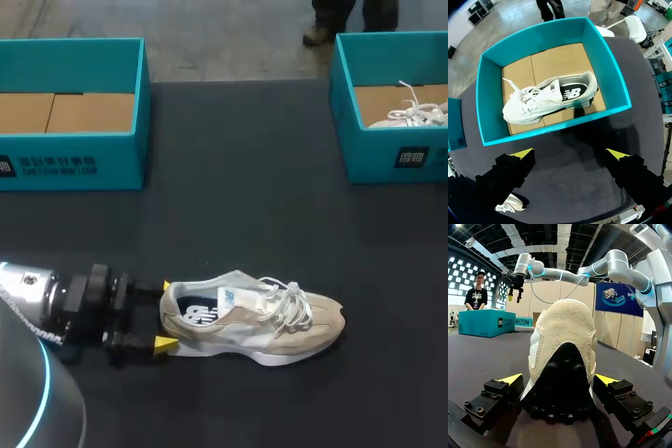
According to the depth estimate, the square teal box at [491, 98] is 10.6 inches from the camera.
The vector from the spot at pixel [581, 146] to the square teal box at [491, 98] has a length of 13.5 inches.
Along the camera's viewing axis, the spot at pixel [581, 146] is 12.0 inches out.
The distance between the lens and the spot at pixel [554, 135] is 12.4 inches.
